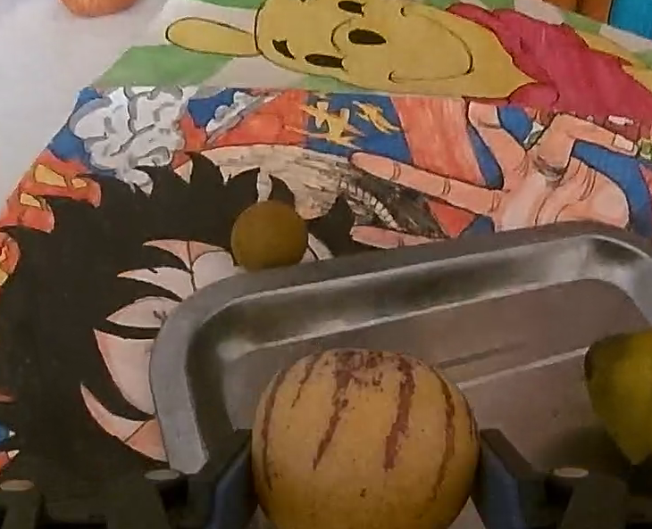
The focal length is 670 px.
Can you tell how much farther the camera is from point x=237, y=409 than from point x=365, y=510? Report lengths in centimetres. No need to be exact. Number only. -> 7
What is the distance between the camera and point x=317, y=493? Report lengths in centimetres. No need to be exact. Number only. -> 12
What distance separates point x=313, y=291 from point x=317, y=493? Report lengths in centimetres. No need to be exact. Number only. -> 11
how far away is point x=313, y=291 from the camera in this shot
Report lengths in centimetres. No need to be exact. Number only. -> 22
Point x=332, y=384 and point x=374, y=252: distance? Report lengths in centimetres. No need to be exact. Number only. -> 13
